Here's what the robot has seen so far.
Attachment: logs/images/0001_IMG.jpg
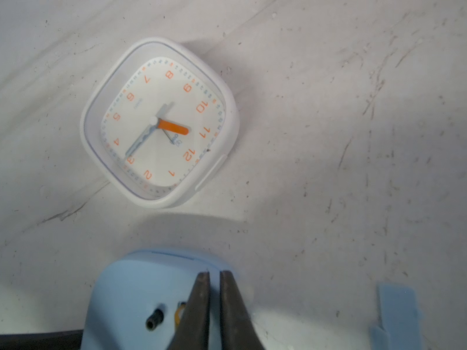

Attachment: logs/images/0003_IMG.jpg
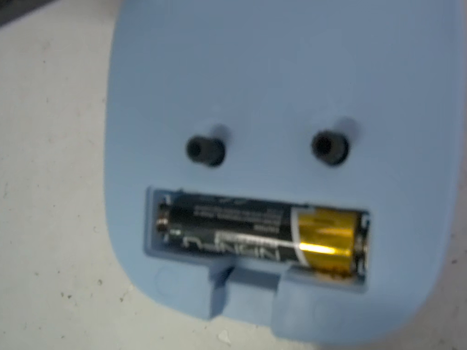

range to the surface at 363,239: 6.3 cm
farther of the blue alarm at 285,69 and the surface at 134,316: The surface at 134,316
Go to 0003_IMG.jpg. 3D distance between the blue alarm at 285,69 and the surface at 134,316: 11.9 cm
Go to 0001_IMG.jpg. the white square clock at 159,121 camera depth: 12.2 cm
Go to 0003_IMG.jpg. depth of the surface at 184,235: 8.5 cm
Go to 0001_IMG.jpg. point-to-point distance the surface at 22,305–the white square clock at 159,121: 21.0 cm
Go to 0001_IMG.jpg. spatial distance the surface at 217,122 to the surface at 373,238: 11.4 cm
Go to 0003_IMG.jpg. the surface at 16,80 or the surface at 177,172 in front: The surface at 177,172
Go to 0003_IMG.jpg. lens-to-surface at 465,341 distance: 7.9 cm
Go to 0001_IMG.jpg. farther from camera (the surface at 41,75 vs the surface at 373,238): The surface at 41,75
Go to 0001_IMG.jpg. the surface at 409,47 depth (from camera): 13.9 cm
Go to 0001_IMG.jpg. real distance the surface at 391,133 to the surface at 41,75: 33.8 cm
